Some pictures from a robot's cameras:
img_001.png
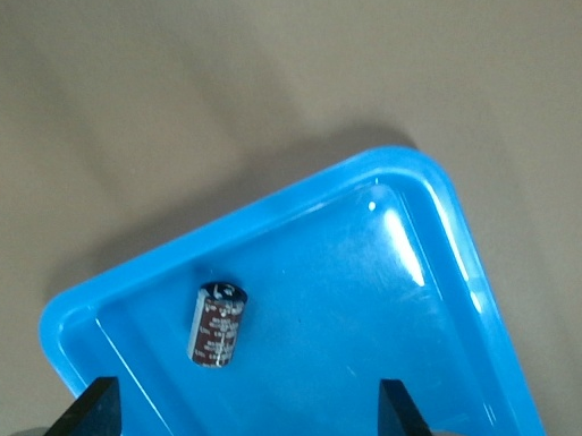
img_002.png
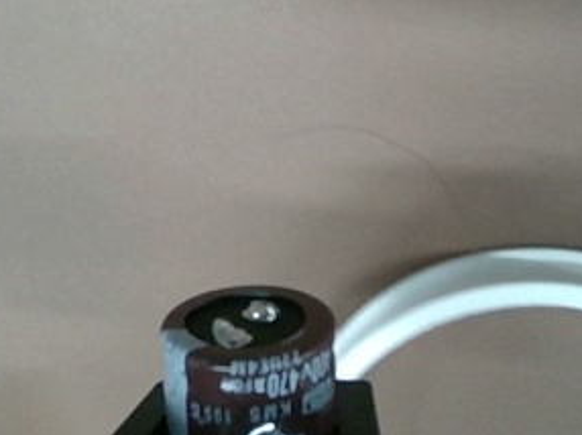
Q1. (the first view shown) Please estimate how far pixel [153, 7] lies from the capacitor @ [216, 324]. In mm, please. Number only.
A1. 181

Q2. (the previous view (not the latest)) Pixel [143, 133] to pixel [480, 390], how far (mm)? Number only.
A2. 274

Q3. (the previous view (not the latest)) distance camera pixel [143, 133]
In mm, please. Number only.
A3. 259

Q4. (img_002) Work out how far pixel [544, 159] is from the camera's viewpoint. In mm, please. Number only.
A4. 245

